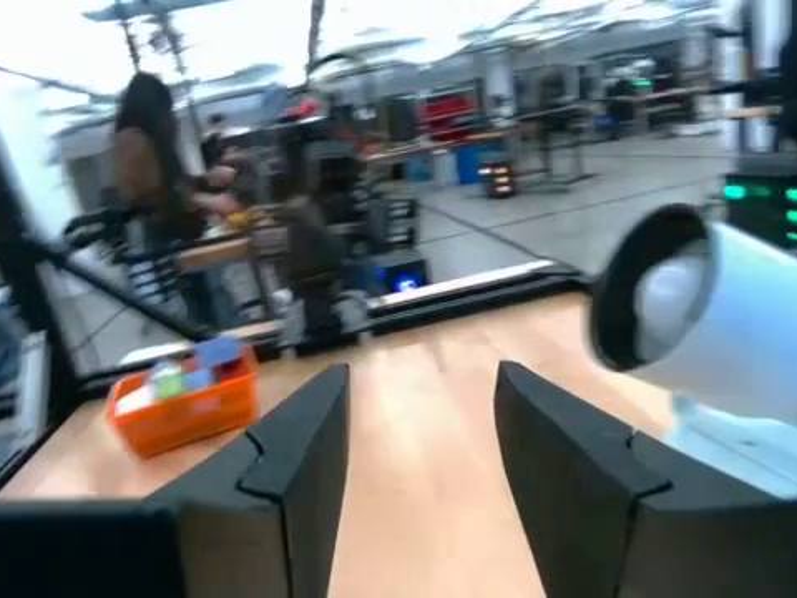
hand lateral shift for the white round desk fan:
right 17.1 cm
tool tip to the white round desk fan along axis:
16.2 cm
